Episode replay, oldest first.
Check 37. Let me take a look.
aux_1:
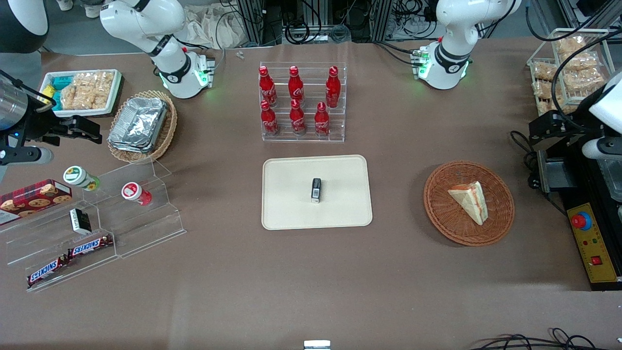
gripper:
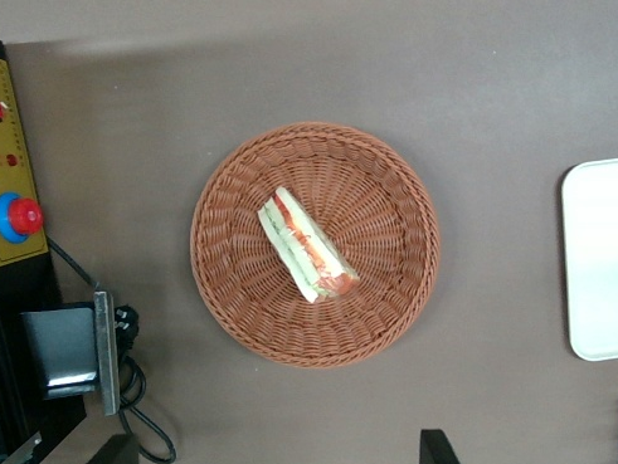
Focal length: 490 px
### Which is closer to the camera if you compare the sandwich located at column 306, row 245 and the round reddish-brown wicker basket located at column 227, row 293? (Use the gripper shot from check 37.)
The sandwich

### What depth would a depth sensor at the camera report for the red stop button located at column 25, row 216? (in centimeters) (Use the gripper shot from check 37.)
58.9 cm

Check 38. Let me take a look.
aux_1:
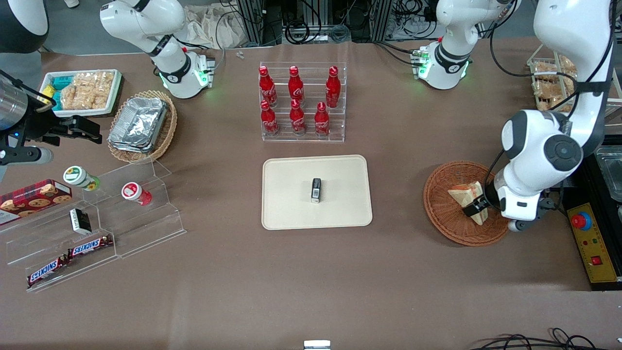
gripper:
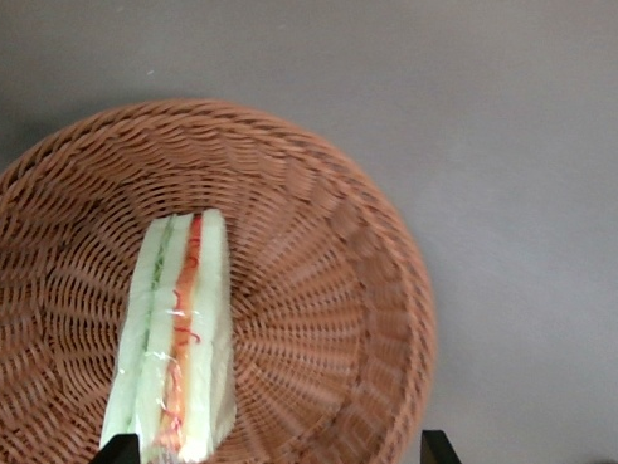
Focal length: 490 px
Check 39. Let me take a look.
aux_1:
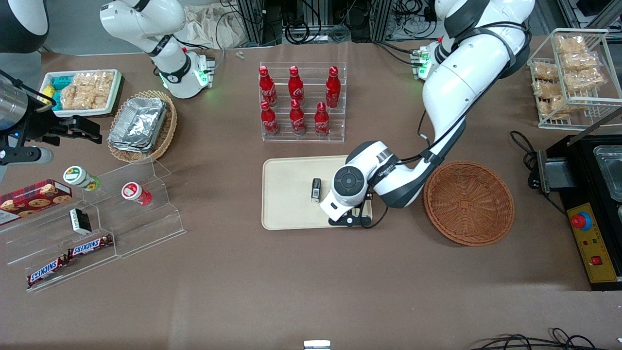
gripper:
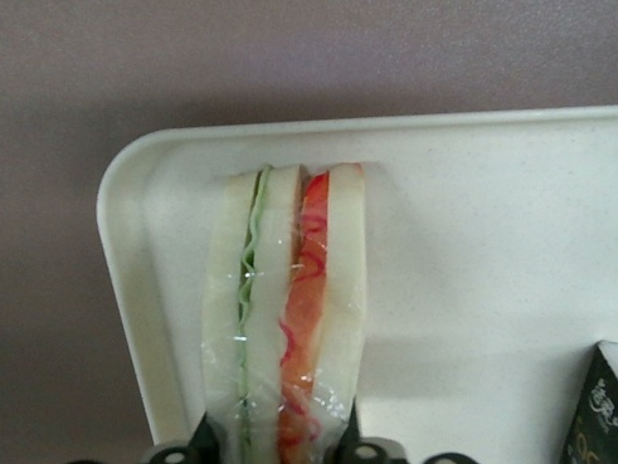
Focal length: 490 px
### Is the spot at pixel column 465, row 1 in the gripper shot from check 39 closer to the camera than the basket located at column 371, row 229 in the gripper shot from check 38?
Yes

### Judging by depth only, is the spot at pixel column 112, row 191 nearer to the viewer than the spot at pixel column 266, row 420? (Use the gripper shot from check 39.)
No

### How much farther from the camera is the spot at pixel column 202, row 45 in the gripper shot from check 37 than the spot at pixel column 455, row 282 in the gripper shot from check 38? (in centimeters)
25.9 cm

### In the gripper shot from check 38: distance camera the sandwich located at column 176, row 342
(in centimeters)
25.5 cm

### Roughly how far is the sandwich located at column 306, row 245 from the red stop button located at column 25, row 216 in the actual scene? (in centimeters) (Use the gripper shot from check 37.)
32.9 cm

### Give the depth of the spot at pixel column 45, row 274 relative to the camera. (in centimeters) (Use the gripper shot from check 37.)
63.5 cm

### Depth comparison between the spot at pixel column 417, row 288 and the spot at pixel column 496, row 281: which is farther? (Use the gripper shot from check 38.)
The spot at pixel column 496, row 281

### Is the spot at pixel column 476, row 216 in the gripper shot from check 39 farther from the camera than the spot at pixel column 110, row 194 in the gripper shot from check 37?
No

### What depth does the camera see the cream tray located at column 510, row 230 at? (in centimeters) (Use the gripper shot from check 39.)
16.9 cm

